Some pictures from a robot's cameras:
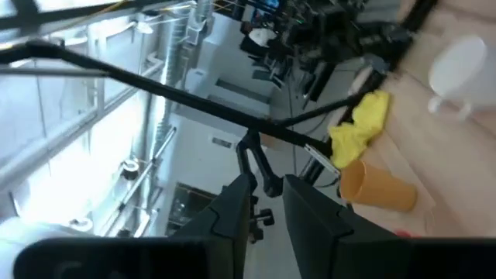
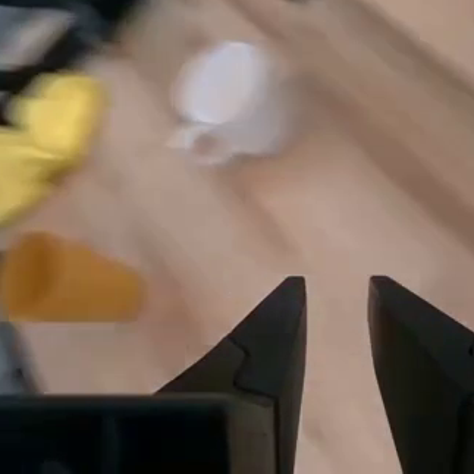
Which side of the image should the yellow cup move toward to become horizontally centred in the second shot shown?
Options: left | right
right
